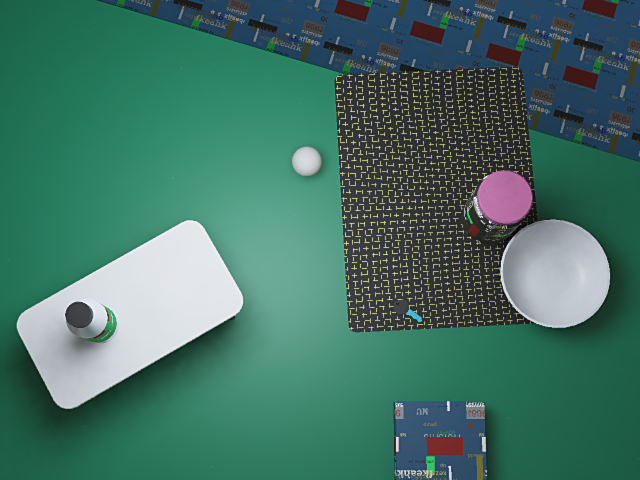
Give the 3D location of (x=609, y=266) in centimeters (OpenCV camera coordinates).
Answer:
(41.1, 3.8, 131.0)

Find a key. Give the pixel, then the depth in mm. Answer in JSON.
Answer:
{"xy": [405, 309], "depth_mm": 1290}

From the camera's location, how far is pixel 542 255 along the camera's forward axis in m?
1.306

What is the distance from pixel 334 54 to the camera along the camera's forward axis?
6.928ft

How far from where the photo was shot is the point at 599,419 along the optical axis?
1.267 m

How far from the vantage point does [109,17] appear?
1379mm

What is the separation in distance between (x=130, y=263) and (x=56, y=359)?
0.154 m

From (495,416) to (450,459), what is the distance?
94mm

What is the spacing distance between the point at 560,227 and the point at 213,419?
0.549m

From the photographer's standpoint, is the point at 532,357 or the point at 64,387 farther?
the point at 532,357

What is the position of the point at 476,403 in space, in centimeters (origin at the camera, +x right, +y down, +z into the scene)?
(21.0, 21.9, 123.9)

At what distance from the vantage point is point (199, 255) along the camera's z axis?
1.210 meters

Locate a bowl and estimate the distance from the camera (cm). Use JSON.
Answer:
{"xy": [555, 273], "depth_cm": 130.1}

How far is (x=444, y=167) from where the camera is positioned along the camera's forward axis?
133.5 cm

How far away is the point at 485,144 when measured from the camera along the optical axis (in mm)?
1343

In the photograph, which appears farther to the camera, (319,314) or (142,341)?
(319,314)

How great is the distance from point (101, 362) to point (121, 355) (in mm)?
27

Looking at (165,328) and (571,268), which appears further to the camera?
(571,268)

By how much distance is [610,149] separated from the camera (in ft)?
6.796
